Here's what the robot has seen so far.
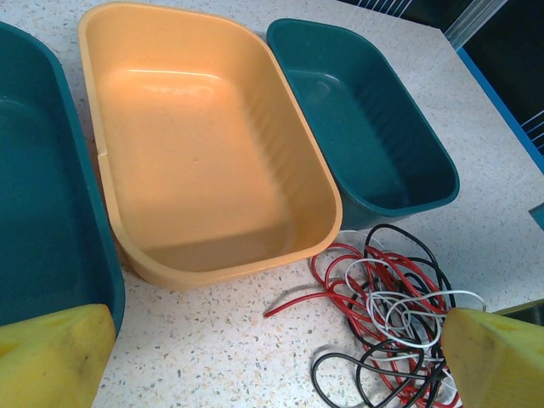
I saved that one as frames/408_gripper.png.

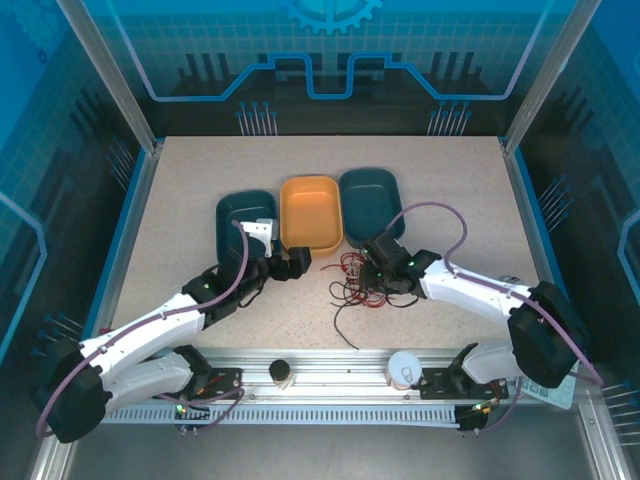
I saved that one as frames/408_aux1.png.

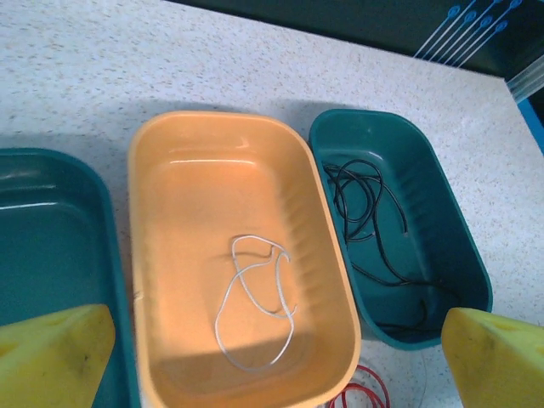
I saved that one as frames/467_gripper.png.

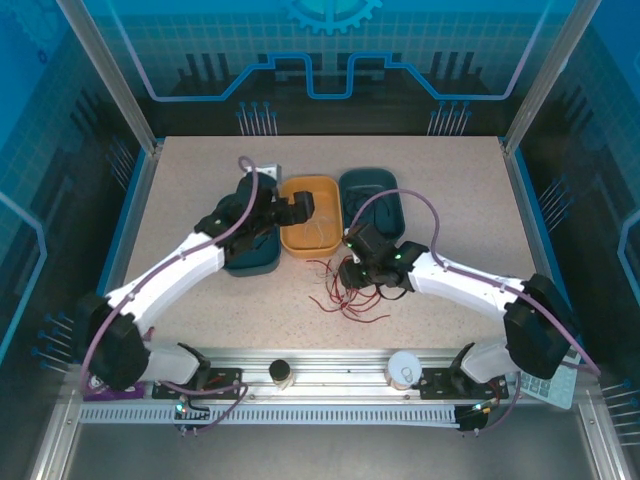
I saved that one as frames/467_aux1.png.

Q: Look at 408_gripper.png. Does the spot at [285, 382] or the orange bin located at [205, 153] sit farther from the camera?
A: The orange bin located at [205, 153].
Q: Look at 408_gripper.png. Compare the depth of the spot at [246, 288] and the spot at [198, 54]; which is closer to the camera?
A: The spot at [246, 288].
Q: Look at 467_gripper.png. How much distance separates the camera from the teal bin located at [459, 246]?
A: About 35.3 centimetres.
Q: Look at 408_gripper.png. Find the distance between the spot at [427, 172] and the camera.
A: About 36.5 centimetres.
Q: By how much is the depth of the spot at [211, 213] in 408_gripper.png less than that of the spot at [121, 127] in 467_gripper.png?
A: 5.4 centimetres.
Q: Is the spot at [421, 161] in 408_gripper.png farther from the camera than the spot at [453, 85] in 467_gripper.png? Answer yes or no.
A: No.
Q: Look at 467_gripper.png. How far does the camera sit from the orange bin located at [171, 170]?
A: About 32.4 centimetres.
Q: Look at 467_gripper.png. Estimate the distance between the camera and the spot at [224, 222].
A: About 32.5 centimetres.
